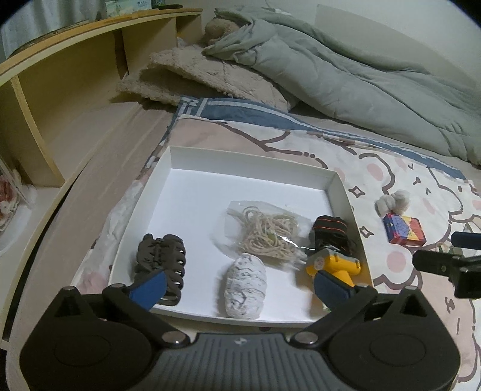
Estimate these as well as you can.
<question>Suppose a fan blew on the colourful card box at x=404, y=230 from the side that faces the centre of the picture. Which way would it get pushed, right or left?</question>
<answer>right</answer>
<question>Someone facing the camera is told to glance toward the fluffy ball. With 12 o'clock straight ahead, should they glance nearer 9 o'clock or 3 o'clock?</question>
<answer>9 o'clock</answer>
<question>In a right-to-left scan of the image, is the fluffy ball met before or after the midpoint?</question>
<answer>before</answer>
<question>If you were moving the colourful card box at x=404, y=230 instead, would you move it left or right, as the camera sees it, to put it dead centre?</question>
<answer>left</answer>
